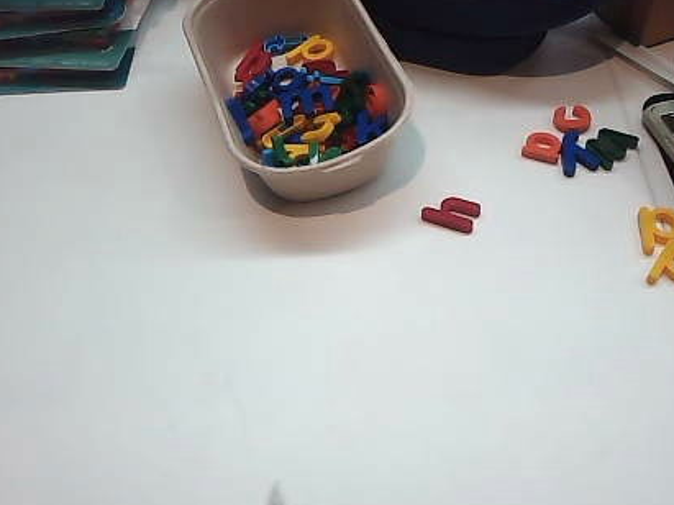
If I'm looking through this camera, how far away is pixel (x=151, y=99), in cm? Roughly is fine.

54 centimeters.

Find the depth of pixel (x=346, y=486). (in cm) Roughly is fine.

34 centimeters.

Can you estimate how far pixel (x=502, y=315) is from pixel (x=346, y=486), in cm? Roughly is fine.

12 centimeters.

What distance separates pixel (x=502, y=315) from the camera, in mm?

397 millimeters.

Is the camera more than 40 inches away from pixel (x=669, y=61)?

No.

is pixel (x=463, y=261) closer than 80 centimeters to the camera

Yes.

